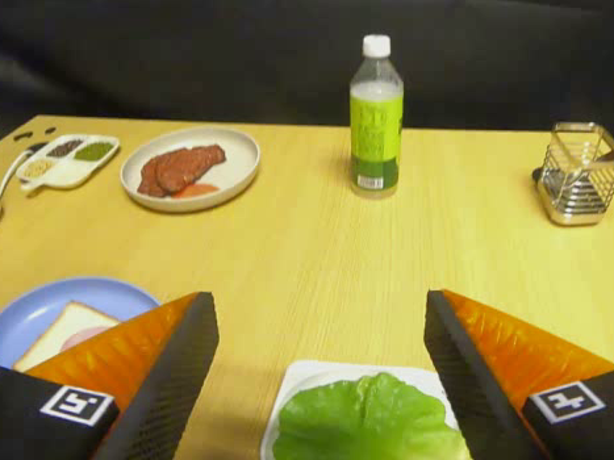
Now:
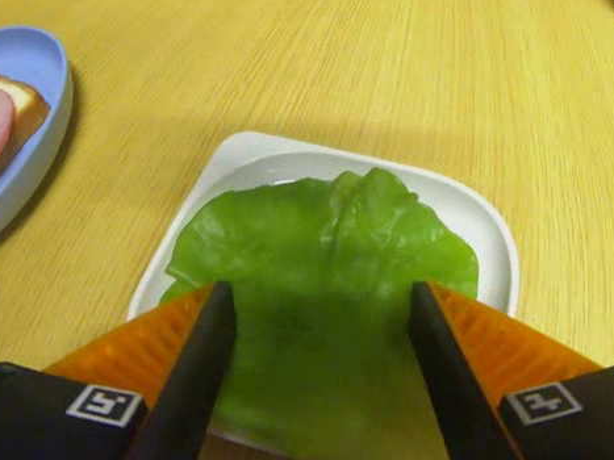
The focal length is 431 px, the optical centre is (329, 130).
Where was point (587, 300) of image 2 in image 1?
hidden
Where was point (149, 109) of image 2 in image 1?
[229, 347]
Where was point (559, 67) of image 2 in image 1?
[498, 282]
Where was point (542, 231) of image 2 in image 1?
hidden
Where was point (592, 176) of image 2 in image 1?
hidden
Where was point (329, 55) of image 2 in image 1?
[341, 301]
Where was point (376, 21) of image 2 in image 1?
[368, 268]
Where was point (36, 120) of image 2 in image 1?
hidden
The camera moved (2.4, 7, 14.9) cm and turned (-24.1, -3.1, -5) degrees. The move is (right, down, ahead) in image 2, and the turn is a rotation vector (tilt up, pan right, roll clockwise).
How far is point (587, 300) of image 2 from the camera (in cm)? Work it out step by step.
In image 1: hidden, so can't triangulate
Depth ≈ 15.0 cm
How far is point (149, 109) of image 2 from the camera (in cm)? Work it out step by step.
In image 1: (229, 347)
Lens distortion: too large to triangulate
Depth ≈ 22.8 cm
